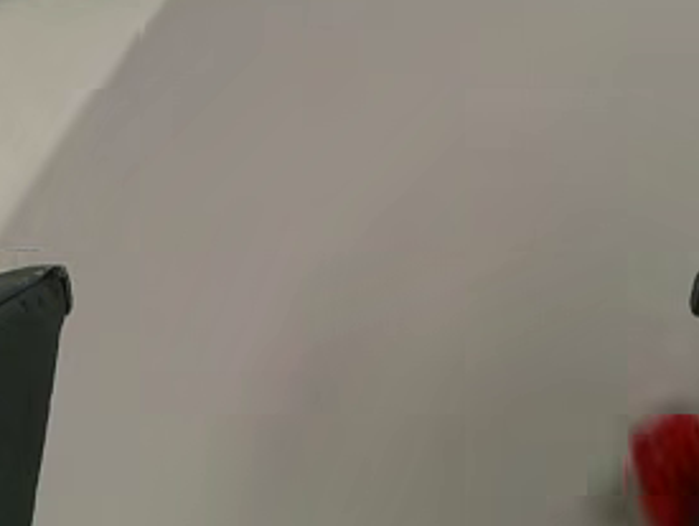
1. Say whether the spot at <52, 1> is located less than 0.9 m from the camera that shot this.
Yes.
2. Distance of the spot at <608, 517> from the lens, in m? A rough figure will do. Leave out the unit.
0.20
3. What's the camera depth reading for the spot at <169, 36>, in m? A rough figure will do. Leave out the unit.
0.43
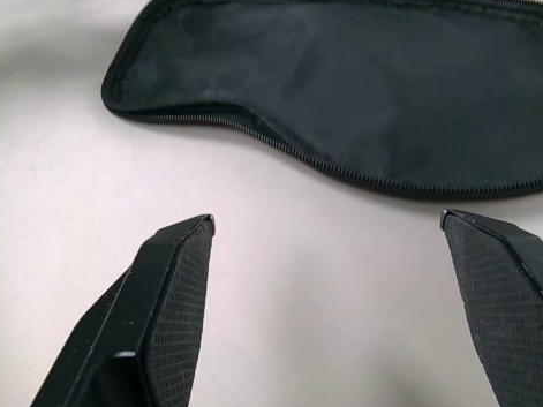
4. Say whether the spot at <110, 103> is located less than 0.1 m from the camera that shot this.
No.
5. Distance of the spot at <329, 161> from the lens, in m? A rough figure will do. Leave out the unit.
0.19
6. What's the camera depth reading for the spot at <487, 266>, in m? A rough figure will do. Leave out the unit.
0.08
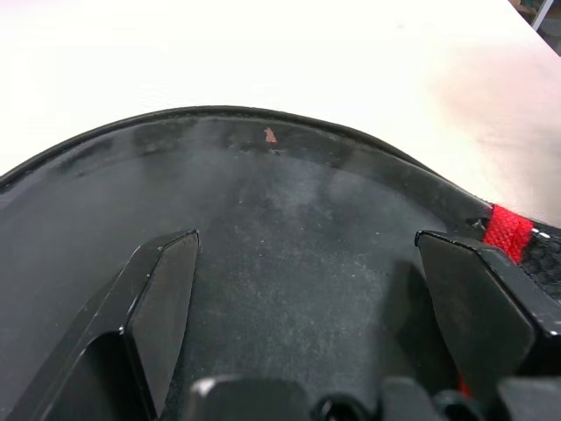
7. Say whether the spot at <150, 377> is located less than 0.12 m from the camera that shot this.
Yes.
8. Distance of the spot at <326, 239> from the lens, in m? A rough figure will do. Leave out the unit.
0.12
9. What's the camera depth reading for the spot at <437, 265>, in m? A rough figure will do. Leave out the unit.
0.09
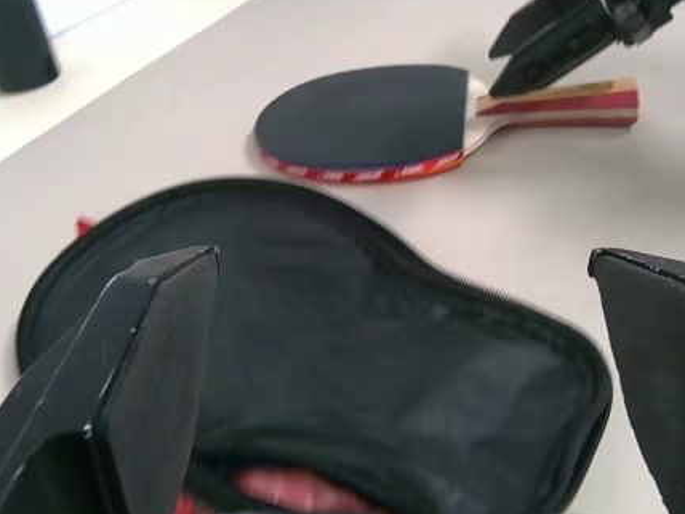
10. Say whether the spot at <535, 144> is located less than 0.2 m from the camera that shot this.
No.
11. Distance of the spot at <541, 72> from the lens, in m? A rough figure will do. Leave out the unit.
0.37
12. What's the camera depth reading for the spot at <450, 71>, in m? A rough figure will do. Leave out the unit.
0.46
